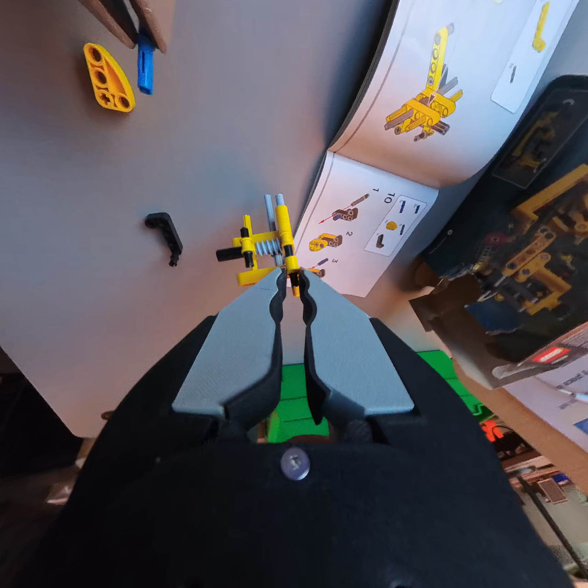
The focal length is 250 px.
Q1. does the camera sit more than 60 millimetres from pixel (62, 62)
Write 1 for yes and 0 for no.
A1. 1

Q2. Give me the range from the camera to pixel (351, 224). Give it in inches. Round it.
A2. 8 inches

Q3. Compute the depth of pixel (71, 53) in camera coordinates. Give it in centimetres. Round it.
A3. 12 centimetres

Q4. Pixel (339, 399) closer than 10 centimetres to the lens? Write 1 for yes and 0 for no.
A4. 1

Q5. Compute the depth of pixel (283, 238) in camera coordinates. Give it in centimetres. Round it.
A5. 14 centimetres

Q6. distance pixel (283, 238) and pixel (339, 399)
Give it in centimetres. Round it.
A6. 10 centimetres

